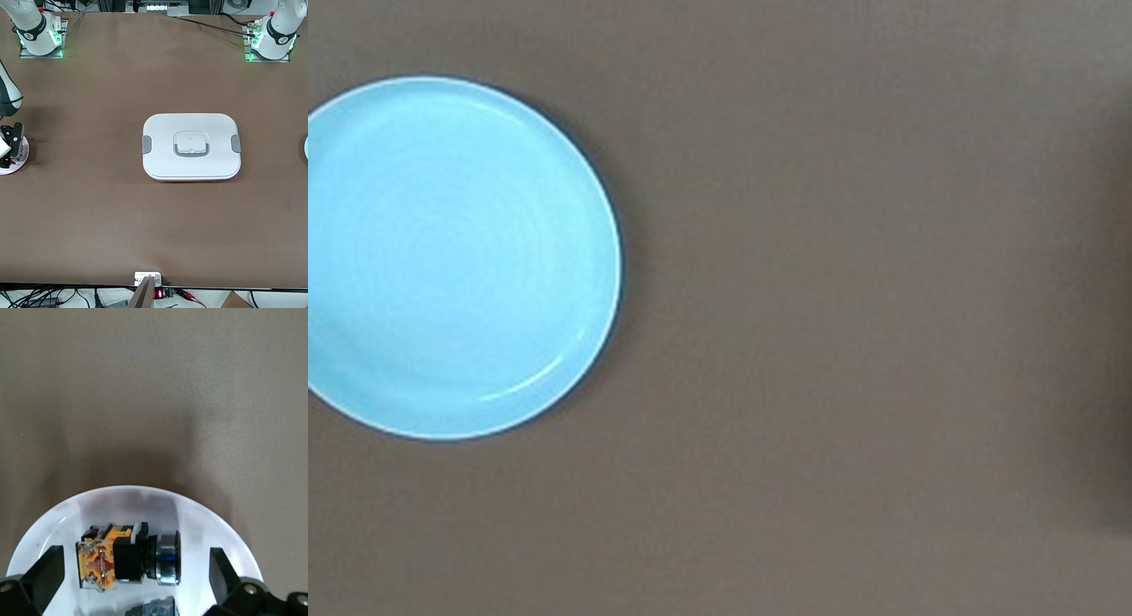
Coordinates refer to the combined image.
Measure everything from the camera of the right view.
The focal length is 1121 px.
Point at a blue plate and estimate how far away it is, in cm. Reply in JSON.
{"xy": [439, 260], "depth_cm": 56.9}
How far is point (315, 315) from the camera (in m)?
0.574
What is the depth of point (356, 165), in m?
0.558
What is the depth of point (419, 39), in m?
0.549
